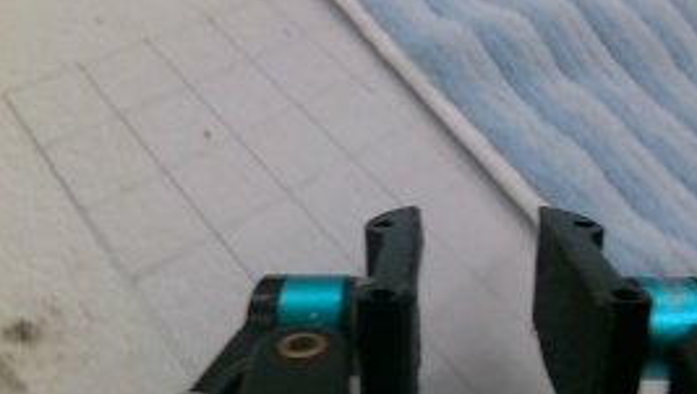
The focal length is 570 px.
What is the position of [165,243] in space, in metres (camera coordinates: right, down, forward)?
(-0.040, 0.011, 0.133)

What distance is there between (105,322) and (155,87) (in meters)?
0.071

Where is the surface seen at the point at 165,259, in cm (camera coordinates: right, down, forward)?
(-4.0, 1.4, 13.0)

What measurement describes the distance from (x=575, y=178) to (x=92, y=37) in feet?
0.473

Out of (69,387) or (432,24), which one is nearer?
(69,387)

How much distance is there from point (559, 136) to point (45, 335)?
0.439 ft

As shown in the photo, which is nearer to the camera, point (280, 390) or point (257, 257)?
point (280, 390)

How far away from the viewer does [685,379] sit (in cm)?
6.1

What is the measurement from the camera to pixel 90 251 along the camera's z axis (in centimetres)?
13.2

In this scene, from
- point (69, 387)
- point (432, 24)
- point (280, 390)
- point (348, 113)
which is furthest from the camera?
point (432, 24)

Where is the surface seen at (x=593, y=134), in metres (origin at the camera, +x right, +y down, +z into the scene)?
(0.072, -0.018, 0.159)

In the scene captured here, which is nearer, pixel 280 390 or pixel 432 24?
pixel 280 390

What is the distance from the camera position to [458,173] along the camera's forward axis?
0.486 feet

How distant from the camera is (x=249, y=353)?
0.077 metres

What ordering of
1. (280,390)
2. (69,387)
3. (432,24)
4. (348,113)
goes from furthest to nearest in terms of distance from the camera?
(432,24) → (348,113) → (69,387) → (280,390)

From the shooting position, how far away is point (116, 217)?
137 millimetres

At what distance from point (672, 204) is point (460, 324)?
0.232 ft

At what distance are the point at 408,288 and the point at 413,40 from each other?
126 millimetres

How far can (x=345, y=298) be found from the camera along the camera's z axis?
8.2cm

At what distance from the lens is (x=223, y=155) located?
15.0 centimetres

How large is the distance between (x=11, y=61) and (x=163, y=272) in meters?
0.085

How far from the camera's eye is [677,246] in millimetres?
134

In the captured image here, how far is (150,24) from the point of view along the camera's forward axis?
18.2cm
